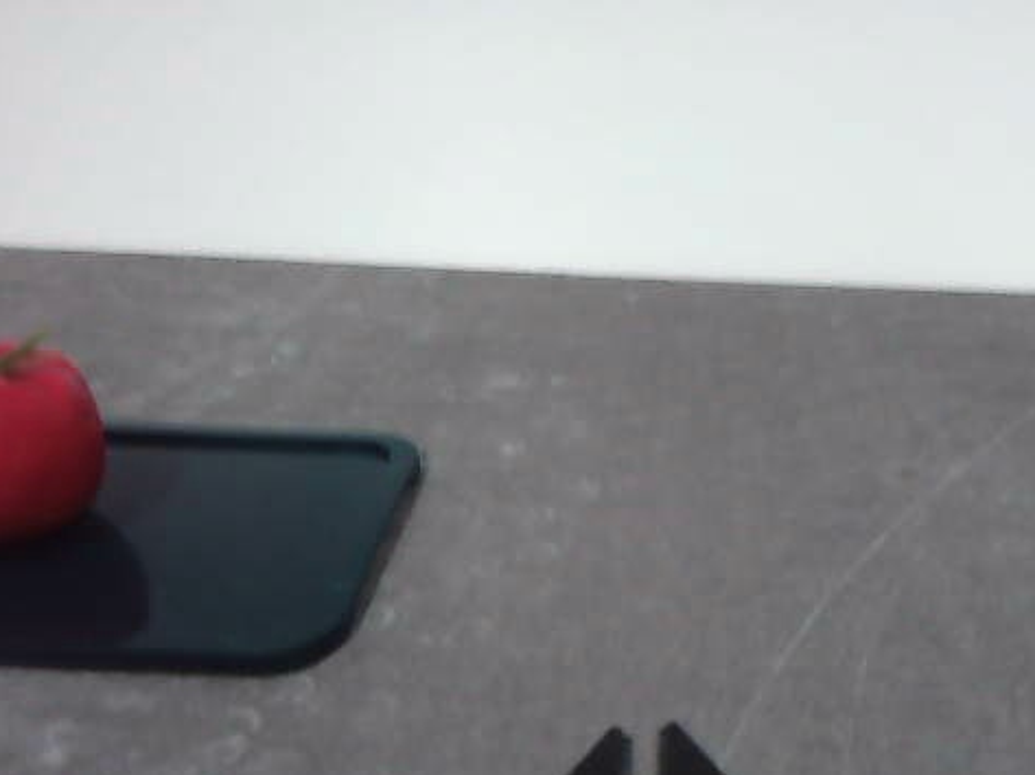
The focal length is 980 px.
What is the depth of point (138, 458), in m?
0.432
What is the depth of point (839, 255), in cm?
68.3
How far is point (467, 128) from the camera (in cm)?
64.3
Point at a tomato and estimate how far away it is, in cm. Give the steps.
Position in the image: (7, 438)
Edge pixels: (14, 344), (14, 537)
Size in pixels = 537 - 344 = 193 px
Actual size ≈ 7.1 cm
Distance = focal length × actual size / size in pixels = 980 × 7.1 / 193 = 36.1 cm
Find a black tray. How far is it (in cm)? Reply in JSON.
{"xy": [230, 559], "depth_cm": 36.7}
